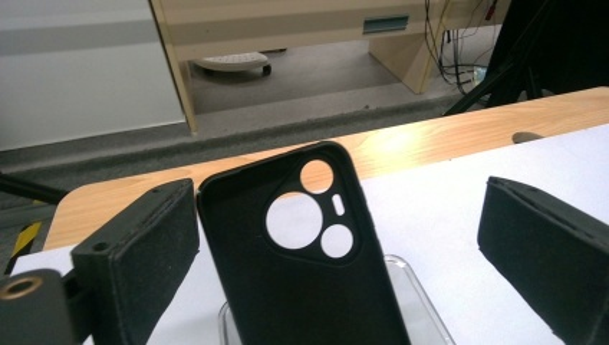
**case visible? (Y/N)**
Y

**Which of point 400,158 and point 109,75 is at the greater distance from the camera?**
Point 109,75

**Give me the range from the camera to point 387,285. In mm, please.**
159 mm

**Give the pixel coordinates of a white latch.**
I can't answer that: there isn't a white latch in the photo.

